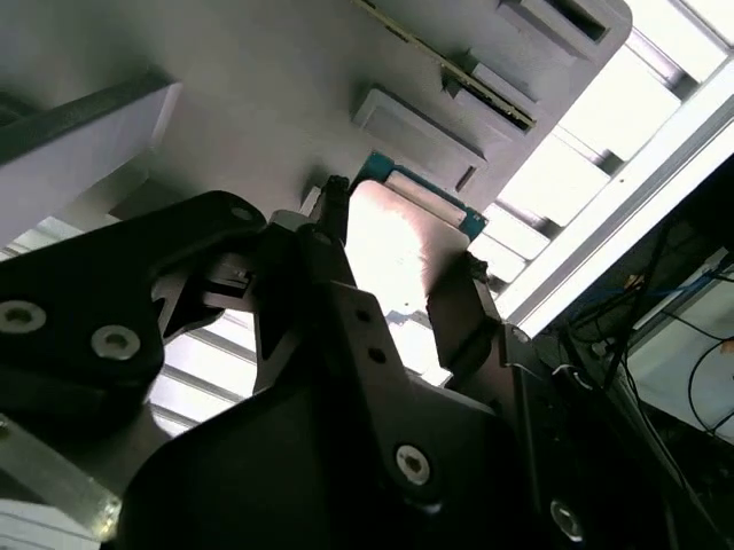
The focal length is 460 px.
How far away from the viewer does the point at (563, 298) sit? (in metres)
0.247 m
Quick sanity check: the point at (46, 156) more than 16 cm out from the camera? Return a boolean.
false
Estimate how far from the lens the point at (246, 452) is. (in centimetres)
6.2 cm
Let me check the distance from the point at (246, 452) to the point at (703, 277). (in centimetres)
110.7 cm
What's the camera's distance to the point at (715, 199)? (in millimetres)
1032 mm
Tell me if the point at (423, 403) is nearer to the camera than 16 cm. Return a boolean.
true
